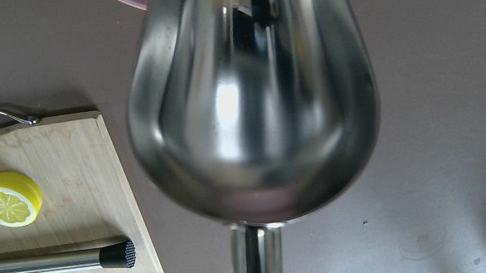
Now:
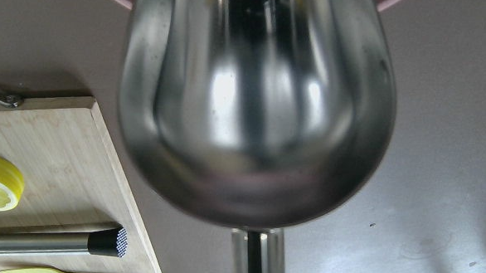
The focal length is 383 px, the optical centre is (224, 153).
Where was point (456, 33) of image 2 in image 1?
[389, 23]
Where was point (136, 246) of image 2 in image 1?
[145, 261]
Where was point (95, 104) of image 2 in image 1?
[100, 115]
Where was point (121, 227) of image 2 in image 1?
[129, 240]
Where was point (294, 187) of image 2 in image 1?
moved
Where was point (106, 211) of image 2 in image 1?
[115, 223]
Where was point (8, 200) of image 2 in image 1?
[28, 213]
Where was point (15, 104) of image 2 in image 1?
[34, 121]
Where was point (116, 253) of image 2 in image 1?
[125, 263]
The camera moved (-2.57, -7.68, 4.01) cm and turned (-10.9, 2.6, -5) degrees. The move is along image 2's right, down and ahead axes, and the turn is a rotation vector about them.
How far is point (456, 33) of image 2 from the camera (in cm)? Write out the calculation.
Match in image 1: (389, 23)
Lens distortion: small
With the camera's turn undone = (389, 23) rotated by (10.9, -2.6, 5) degrees = (396, -45)
Parallax in y = -45 - 33 = -78 px
Pixels from centre = -45 - 153 = -198 px
Depth = (focal length × move down - pixels from centre × move ahead) / parallax = (383 × (-7.68) - (-198) × 4.01) / (-78) = (-2941.44 - (-793.98)) / (-78) = -2147.46 / (-78) = 27.5 cm
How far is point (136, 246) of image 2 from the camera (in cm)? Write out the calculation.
Match in image 1: (145, 261)
Lens distortion: small
With the camera's turn undone = (145, 261) rotated by (10.9, -2.6, 5) degrees = (124, 179)
Parallax in y = 179 - 246 = -67 px
Pixels from centre = 179 - 153 = 26 px
Depth = (focal length × move down - pixels from centre × move ahead) / parallax = (383 × (-7.68) - 26 × 4.01) / (-67) = (-2941.44 - 104.26) / (-67) = -3045.7 / (-67) = 45.5 cm
